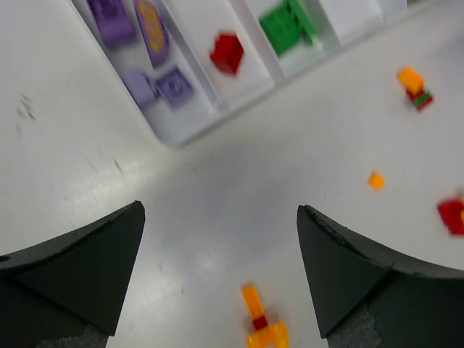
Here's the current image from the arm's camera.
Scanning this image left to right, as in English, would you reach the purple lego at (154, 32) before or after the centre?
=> Before.
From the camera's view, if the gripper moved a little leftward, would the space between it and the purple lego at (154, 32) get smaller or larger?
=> Smaller.
